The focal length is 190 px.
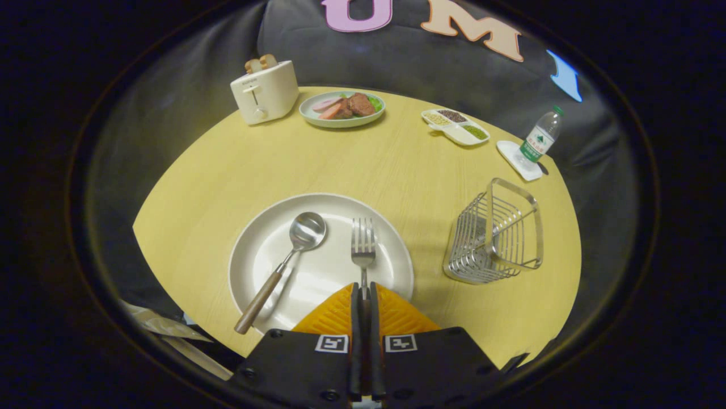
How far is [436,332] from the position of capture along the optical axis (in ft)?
0.210

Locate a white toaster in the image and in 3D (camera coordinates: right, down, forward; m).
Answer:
[265,91], at (-0.232, -0.317, 0.287)

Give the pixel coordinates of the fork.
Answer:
(363, 244)

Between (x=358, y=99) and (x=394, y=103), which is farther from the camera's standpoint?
(x=394, y=103)

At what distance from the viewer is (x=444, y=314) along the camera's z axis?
184 mm

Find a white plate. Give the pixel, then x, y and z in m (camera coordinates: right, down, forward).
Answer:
(391, 250), at (0.030, 0.052, 0.214)

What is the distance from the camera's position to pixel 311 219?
22.9 cm

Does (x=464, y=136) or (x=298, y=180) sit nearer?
(x=298, y=180)

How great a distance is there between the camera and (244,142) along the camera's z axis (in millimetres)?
344

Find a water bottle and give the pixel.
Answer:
[541,138]

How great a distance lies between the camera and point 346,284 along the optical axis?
0.200 m

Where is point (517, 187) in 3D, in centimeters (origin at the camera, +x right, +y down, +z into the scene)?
(16.8, -3.1, 15.5)

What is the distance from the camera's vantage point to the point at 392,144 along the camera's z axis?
13.41 inches

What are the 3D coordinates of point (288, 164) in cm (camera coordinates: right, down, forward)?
(-14.2, -9.9, 30.7)

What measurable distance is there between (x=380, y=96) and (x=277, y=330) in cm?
64.1

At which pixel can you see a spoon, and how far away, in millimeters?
[283,267], 195 millimeters

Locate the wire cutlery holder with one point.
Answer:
[496, 233]

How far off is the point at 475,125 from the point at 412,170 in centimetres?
28.8

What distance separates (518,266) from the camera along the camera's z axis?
122mm

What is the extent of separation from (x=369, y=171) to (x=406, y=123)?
201 millimetres

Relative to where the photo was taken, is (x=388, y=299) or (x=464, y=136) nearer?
(x=388, y=299)

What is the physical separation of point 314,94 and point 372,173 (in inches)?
18.06

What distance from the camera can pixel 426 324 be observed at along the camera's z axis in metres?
0.080
